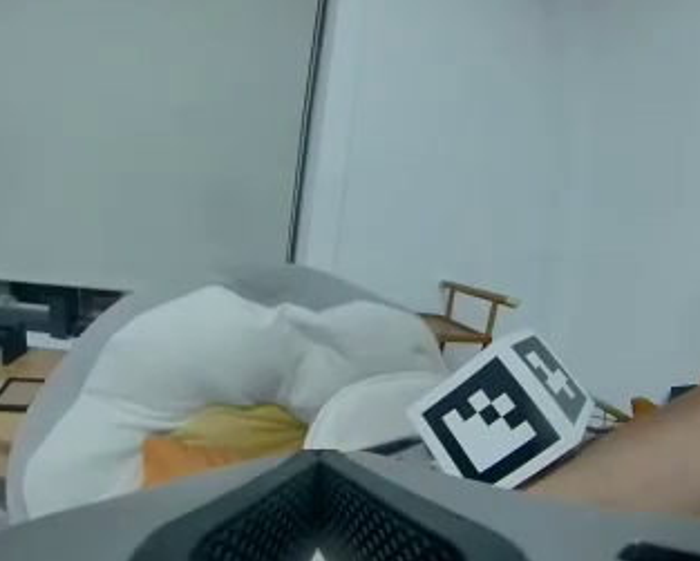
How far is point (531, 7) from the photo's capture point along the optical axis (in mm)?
1235

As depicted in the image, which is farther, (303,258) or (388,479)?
(303,258)

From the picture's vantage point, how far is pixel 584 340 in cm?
125.1

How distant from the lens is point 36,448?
0.330m

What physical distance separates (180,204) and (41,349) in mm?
707

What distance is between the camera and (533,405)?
162mm

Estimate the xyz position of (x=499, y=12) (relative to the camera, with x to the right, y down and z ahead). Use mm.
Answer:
(679, -1158, 1189)

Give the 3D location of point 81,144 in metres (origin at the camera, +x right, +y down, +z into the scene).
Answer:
(-0.981, -0.513, 0.964)

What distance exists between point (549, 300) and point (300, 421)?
4.336ft

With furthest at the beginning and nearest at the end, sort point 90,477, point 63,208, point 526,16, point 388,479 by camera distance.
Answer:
point 526,16, point 63,208, point 90,477, point 388,479

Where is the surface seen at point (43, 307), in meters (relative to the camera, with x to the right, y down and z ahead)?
(-1.349, 0.124, 1.139)

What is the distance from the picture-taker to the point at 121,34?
3.070 feet

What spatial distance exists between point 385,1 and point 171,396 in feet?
4.657

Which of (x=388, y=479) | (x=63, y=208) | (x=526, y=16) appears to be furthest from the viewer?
(x=526, y=16)

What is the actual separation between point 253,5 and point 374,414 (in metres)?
1.485

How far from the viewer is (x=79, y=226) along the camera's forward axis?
3.317ft

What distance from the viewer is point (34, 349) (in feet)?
2.693

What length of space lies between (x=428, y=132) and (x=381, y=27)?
1.399 ft

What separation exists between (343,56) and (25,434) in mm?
1307

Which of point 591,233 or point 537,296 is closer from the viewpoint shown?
point 591,233

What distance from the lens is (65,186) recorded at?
970 millimetres

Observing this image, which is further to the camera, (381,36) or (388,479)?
(381,36)

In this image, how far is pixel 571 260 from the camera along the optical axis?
1.323 m
